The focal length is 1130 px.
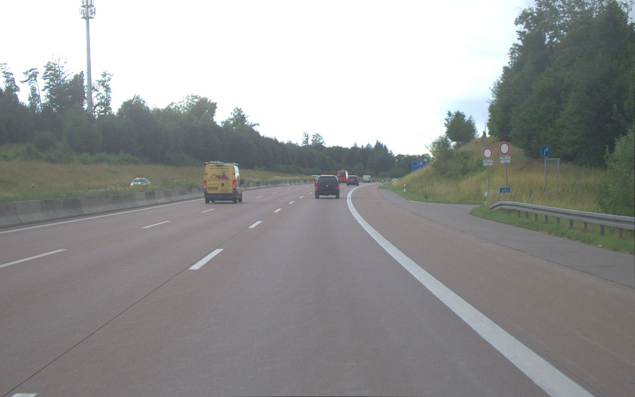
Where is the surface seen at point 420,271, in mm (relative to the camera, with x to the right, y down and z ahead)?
(1801, 1304, 19442)

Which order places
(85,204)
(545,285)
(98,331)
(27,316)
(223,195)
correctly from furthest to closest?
(223,195), (85,204), (545,285), (27,316), (98,331)

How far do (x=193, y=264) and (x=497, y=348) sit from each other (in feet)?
36.0

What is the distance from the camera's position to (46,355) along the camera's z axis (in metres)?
9.90

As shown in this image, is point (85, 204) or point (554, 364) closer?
point (554, 364)

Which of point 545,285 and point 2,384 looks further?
point 545,285

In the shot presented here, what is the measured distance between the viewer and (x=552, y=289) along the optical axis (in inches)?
649

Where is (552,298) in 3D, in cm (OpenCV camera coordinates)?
(318, 138, 1517)

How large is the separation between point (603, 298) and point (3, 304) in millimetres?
7794

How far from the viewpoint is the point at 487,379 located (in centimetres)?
883

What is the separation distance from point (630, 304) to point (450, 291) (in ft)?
8.57

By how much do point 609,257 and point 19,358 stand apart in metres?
16.1

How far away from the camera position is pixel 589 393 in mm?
8303

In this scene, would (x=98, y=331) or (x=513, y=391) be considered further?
(x=98, y=331)

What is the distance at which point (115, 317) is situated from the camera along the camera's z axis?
42.1ft

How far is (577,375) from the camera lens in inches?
359

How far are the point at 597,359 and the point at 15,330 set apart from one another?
579 centimetres

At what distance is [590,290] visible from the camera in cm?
1635

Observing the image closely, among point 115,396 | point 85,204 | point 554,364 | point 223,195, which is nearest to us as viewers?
point 115,396

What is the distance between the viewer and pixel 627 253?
978 inches

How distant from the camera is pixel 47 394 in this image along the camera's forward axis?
8.10 metres

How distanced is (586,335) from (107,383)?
5193 millimetres

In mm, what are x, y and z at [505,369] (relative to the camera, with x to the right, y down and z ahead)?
(1578, 1443, 9423)
